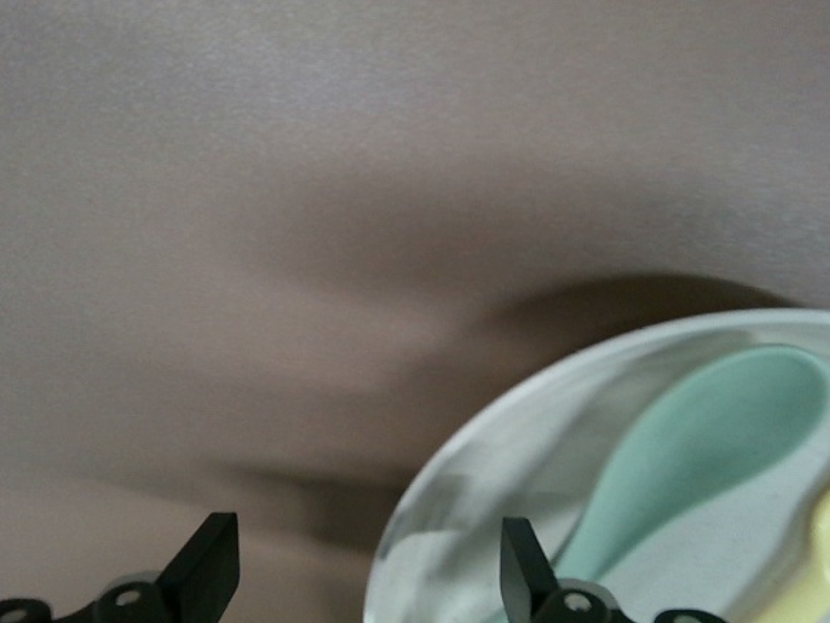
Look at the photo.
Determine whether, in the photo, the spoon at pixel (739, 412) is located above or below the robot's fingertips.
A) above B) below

A

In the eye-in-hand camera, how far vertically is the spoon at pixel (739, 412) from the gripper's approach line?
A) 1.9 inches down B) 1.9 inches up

B

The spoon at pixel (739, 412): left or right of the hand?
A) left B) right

B

